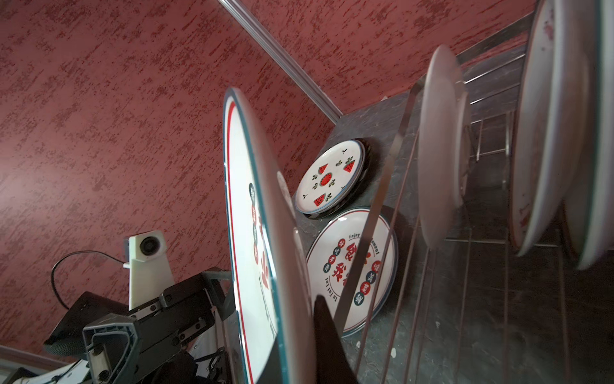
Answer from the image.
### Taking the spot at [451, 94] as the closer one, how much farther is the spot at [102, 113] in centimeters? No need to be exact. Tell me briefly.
39cm farther.

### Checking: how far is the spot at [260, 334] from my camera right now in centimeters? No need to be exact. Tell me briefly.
Looks like 17cm.

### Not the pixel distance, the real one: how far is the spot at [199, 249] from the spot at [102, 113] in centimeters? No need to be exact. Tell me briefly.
~42cm

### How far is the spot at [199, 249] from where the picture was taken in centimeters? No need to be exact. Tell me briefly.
The camera is 67cm from the spot at [199, 249].

